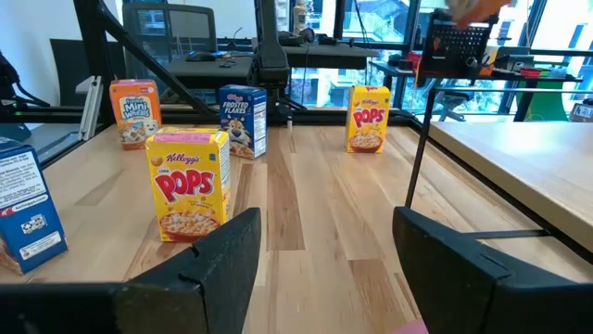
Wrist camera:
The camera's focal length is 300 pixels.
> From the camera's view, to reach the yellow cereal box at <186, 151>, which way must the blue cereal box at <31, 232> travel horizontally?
right
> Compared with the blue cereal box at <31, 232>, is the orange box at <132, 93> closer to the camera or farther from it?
farther
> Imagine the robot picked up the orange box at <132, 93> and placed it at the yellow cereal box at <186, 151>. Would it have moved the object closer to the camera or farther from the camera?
closer
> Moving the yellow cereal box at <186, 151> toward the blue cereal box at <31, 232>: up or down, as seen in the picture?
down
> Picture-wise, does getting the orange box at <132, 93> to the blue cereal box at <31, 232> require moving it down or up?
down
